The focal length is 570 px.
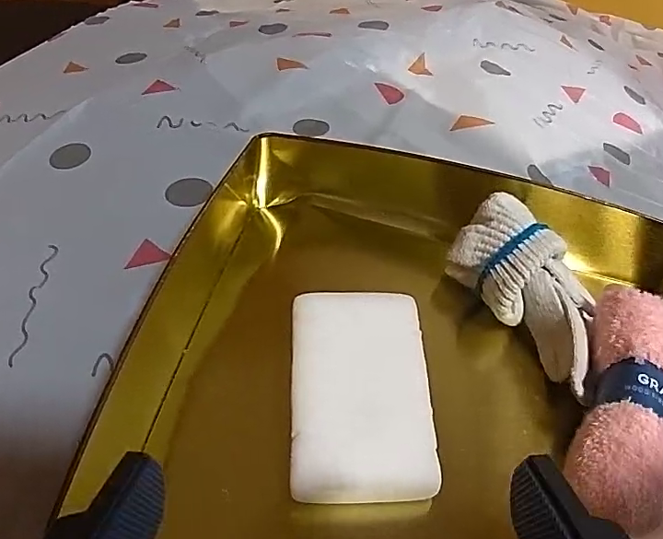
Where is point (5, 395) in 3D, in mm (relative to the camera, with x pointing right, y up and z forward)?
(-150, -56, 225)

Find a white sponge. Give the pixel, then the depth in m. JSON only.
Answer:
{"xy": [364, 396], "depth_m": 0.224}

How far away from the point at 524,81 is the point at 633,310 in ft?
1.13

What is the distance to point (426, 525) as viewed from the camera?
0.680 ft

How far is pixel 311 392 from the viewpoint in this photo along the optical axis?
0.23m

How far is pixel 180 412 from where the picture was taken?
23.4 cm

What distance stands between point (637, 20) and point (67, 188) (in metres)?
0.94

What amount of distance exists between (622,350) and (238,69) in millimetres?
379

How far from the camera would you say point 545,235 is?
267 mm

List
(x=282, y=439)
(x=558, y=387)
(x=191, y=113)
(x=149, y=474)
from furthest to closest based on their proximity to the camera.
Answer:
1. (x=191, y=113)
2. (x=558, y=387)
3. (x=282, y=439)
4. (x=149, y=474)

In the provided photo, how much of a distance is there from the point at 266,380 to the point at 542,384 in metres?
0.14

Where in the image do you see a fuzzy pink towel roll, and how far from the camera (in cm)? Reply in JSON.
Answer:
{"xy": [625, 417], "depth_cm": 19.9}

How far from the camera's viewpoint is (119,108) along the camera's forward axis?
42.0 cm

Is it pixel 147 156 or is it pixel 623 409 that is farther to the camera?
pixel 147 156

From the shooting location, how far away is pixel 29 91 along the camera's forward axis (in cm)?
44.7

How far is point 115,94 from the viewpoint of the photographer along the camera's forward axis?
1.437ft

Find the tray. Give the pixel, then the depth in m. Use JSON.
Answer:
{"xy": [193, 253], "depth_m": 0.249}

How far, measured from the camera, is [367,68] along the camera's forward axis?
19.43 inches

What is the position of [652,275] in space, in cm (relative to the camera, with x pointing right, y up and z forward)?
(20.6, -0.1, 32.2)

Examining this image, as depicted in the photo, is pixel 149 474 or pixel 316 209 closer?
pixel 149 474
